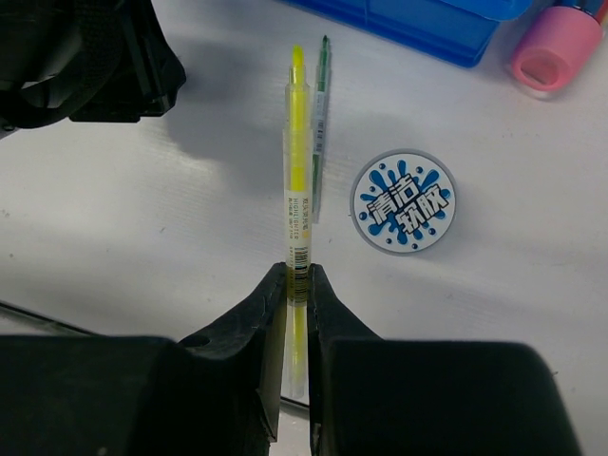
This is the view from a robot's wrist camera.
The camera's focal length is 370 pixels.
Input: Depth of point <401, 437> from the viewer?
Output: 0.029m
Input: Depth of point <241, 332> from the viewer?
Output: 0.081m
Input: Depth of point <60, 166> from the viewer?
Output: 0.336m
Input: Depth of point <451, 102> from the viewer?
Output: 0.276m
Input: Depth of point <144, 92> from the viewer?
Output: 0.219m
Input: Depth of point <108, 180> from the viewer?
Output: 0.328m
